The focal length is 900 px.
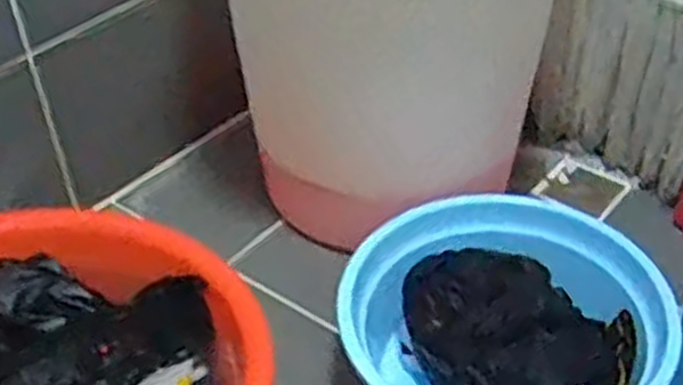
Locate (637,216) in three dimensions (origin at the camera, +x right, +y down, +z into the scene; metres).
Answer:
(0.469, 0.037, 1.392)

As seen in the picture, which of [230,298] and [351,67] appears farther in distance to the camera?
[351,67]

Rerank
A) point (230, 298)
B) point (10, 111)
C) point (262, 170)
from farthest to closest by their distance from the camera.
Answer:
point (262, 170) > point (10, 111) > point (230, 298)

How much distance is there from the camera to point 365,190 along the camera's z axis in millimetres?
1297

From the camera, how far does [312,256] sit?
1.285m

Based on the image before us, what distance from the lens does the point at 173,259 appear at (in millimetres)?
1038

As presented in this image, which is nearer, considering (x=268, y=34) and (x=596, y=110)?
(x=268, y=34)

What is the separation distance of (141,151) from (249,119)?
0.154 m

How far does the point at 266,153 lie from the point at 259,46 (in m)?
0.163

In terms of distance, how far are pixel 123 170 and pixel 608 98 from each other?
73.5 centimetres

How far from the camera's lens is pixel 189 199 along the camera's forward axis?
1.354m

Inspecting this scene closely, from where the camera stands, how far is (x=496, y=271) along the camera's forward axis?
1.066 metres

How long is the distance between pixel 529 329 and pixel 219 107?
1.785 ft

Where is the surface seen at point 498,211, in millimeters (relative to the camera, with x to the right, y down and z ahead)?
(195, 24, 1108)

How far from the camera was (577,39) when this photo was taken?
1.392 meters

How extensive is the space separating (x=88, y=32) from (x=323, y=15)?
300mm

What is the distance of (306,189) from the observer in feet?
4.350

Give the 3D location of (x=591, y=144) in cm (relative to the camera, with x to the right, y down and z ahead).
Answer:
(40.7, -7.9, 144.8)

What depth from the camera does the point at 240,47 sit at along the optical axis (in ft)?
4.079

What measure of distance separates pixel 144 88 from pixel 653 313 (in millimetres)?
729

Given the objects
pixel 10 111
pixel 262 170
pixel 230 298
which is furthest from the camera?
pixel 262 170

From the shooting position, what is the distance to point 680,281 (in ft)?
4.314

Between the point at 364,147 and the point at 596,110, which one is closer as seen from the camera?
the point at 364,147
